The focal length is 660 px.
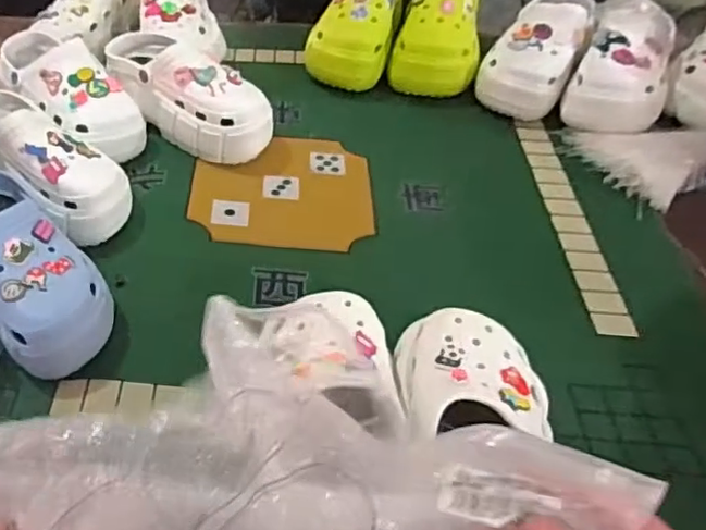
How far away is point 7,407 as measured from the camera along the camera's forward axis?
538 millimetres

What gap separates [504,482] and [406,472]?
5.2cm

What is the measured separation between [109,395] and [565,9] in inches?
32.93

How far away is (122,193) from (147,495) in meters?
0.444

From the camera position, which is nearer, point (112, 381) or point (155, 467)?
point (155, 467)

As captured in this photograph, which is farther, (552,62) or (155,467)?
(552,62)

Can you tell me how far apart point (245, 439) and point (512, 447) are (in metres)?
0.150

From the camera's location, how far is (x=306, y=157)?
883mm

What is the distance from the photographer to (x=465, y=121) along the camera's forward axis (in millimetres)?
1008

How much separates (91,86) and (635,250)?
663mm

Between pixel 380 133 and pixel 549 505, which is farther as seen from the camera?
pixel 380 133

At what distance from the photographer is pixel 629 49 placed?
1.001 m

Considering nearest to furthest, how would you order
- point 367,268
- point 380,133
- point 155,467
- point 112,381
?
point 155,467
point 112,381
point 367,268
point 380,133

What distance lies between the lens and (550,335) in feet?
2.356

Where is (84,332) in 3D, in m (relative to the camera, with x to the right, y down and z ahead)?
(-0.239, 0.060, 0.546)

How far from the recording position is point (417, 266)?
75.5cm

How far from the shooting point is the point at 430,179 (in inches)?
34.94

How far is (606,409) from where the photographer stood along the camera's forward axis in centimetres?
65.4

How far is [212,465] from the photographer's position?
352 millimetres

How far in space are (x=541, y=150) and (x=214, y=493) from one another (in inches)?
29.55

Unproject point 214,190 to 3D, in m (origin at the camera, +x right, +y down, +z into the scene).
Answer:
(-0.172, -0.088, 0.793)

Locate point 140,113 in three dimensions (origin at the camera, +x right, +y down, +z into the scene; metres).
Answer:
(-0.270, -0.190, 0.807)

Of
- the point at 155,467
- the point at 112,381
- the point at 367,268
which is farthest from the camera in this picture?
the point at 367,268
